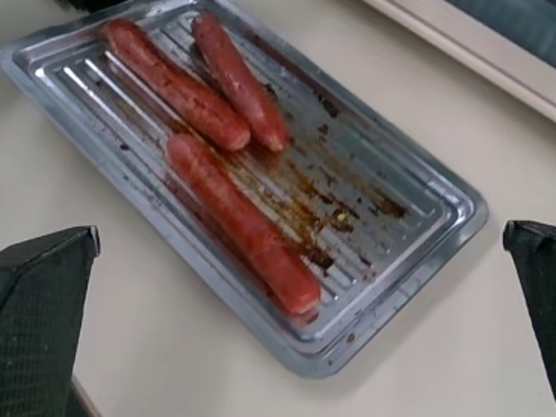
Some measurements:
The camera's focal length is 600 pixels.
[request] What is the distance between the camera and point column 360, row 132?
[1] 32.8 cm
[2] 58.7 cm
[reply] 1
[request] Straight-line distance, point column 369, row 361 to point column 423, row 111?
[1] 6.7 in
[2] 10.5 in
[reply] 1
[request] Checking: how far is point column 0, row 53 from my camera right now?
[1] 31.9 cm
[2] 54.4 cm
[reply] 1
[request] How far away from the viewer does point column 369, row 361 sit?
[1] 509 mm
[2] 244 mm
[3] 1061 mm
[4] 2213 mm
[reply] 2
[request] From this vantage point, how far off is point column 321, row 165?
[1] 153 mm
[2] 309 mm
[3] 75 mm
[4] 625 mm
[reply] 2
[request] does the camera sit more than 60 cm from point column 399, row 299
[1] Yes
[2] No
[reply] 2
